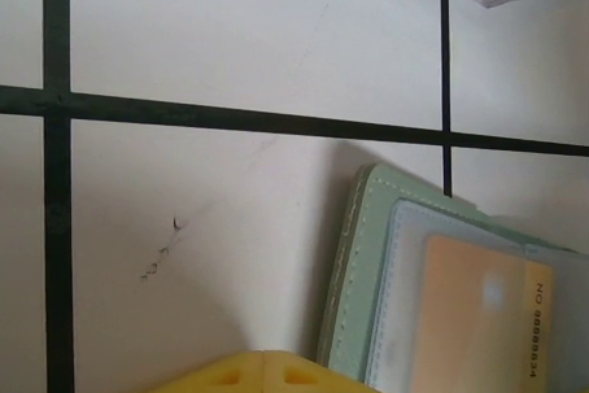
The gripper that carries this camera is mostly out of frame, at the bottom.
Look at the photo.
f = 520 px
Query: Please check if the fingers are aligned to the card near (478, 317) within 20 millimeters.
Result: No
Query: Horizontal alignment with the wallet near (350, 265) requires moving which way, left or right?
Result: Right
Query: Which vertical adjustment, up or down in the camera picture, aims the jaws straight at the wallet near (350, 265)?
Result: Up
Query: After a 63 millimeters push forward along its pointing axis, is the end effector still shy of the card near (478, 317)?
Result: No
